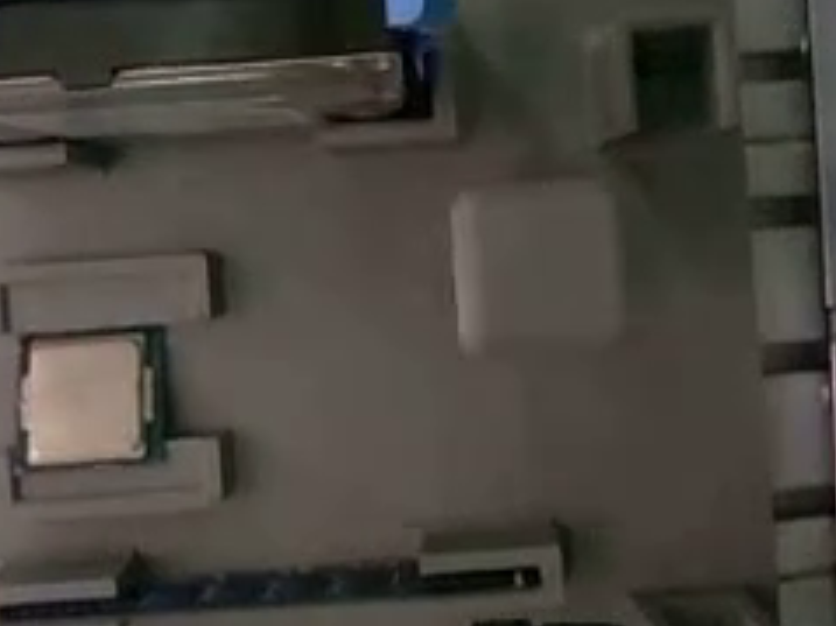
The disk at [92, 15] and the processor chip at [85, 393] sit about 0.162m from each other.
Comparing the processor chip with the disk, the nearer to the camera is the disk.
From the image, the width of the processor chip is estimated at 0.038m.
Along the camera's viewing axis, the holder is 0.365m out.
